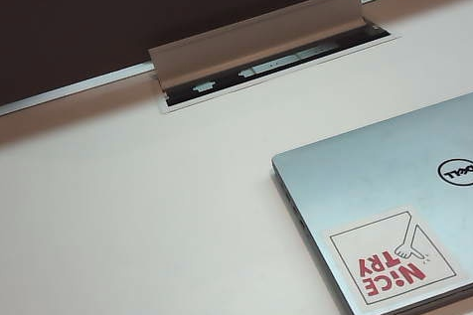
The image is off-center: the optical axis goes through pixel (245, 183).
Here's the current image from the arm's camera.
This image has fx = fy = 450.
**Question:** how far is the white sticker from the camera along each axis (x right, y down, z forward)? give three numbers in m.
**Answer:** (0.124, 0.062, 0.386)

**Question:** Measured from the camera, what are the coordinates of the silver laptop along x right, y down, z forward? Please use m.
**Answer:** (0.165, 0.022, 0.419)

